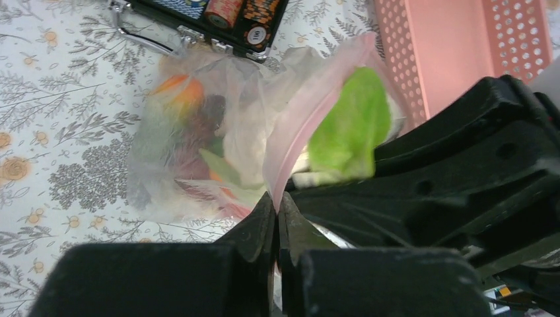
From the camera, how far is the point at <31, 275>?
The range from the camera to the point at <31, 275> is 14.1in.
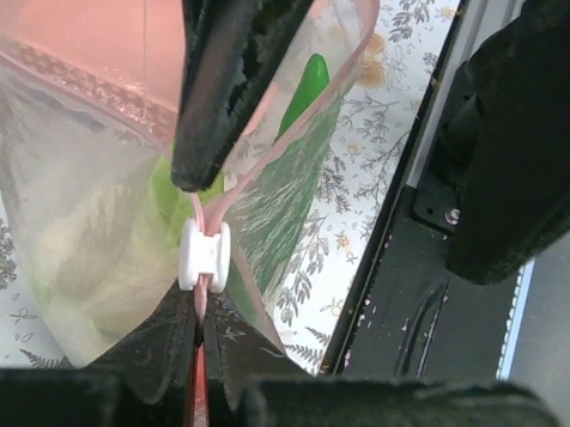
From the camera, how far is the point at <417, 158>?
The range from the camera to the point at <417, 158> is 20.5in.
